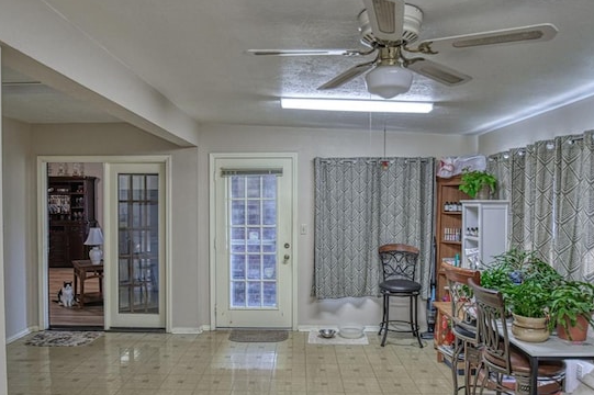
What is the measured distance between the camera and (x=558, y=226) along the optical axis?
3382mm

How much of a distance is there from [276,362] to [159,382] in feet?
3.51

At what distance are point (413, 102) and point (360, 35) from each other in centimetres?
176

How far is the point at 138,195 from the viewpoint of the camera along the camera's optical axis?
5381 mm

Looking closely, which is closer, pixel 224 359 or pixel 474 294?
pixel 474 294

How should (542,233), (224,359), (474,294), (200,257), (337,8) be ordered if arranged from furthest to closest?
1. (200,257)
2. (224,359)
3. (542,233)
4. (474,294)
5. (337,8)

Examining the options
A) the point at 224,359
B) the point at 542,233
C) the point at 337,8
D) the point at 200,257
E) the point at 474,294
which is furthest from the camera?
the point at 200,257

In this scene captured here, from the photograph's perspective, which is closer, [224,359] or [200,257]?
[224,359]

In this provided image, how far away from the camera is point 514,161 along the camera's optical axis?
13.7 ft

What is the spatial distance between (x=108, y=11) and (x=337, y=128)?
3524 mm

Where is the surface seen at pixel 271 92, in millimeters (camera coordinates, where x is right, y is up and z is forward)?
(-192, 790, 3490)

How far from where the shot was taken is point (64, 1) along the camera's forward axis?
1883 mm

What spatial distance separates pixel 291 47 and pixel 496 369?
7.18 feet

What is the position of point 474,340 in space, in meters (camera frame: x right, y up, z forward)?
(1.19, -0.96, 3.13)

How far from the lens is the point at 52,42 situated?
78.6 inches

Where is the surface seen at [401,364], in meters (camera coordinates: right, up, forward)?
(0.96, -1.55, 4.28)

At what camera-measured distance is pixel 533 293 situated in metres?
2.80

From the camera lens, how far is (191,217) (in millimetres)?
5245

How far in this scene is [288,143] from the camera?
17.4 feet

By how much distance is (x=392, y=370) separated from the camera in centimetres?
414

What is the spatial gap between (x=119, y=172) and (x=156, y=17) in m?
3.67

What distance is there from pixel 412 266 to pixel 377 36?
12.9 feet

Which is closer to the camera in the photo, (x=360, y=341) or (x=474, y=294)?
(x=474, y=294)
